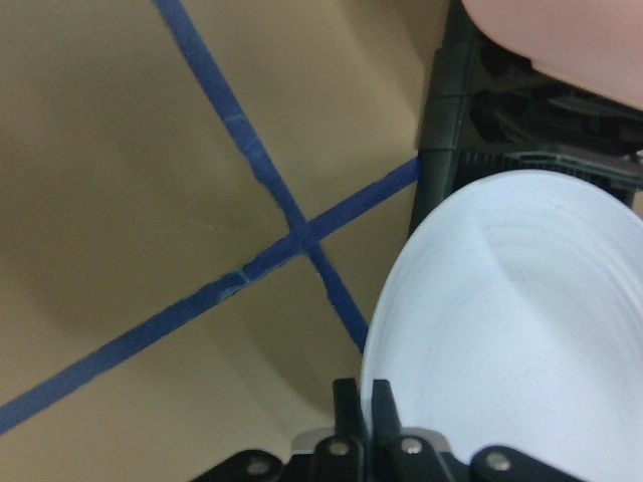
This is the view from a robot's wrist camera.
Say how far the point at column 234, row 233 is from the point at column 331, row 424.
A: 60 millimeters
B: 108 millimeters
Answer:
B
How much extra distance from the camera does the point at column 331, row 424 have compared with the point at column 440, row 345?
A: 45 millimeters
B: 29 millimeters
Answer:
A
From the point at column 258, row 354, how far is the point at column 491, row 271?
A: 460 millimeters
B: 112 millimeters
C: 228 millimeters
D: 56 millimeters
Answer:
B
